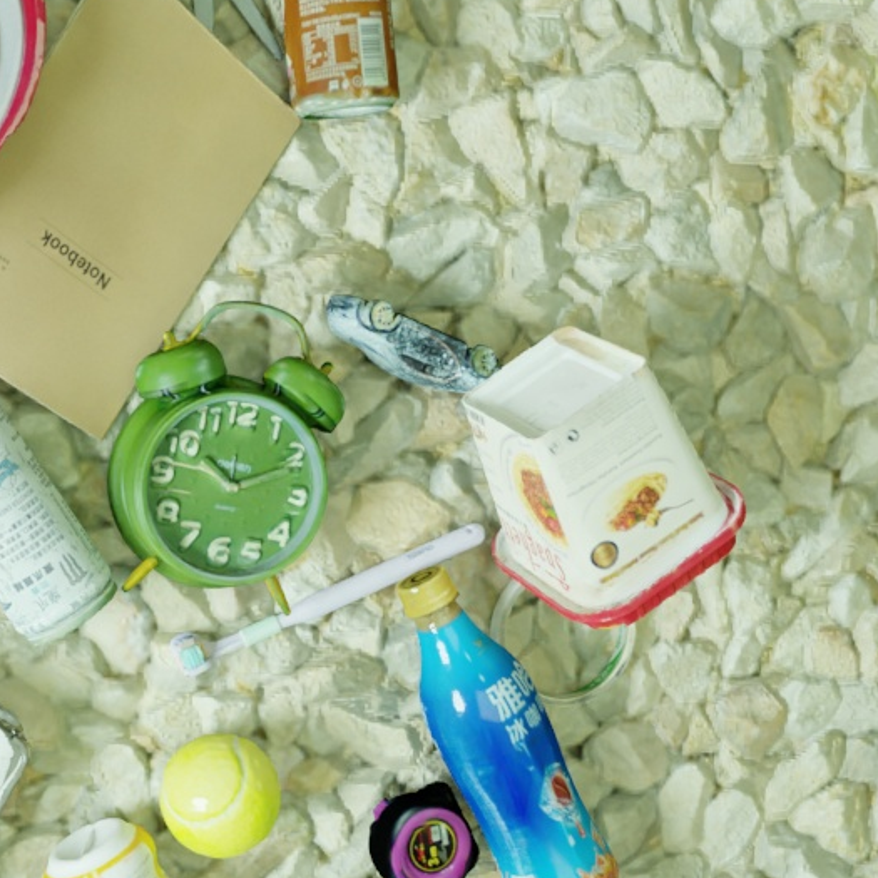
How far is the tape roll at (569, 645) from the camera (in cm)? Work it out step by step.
Edge pixels: (489, 617), (626, 666)
Real span ≈ 8.3 cm
Span in pixels = √((626 - 489)² + (666 - 617)²) = 145 px
Focal length ≈ 1530 px
Distance from the camera = focal length × real span / span in pixels = 1530 × 8.3 / 145 = 87.6 cm
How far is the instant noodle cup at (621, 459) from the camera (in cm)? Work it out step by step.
Edge pixels: (503, 365), (668, 598)
Real span ≈ 15.1 cm
Span in pixels = √((668 - 503)² + (598 - 365)²) = 286 px
Distance from the camera = focal length × real span / span in pixels = 1530 × 15.1 / 286 = 80.8 cm
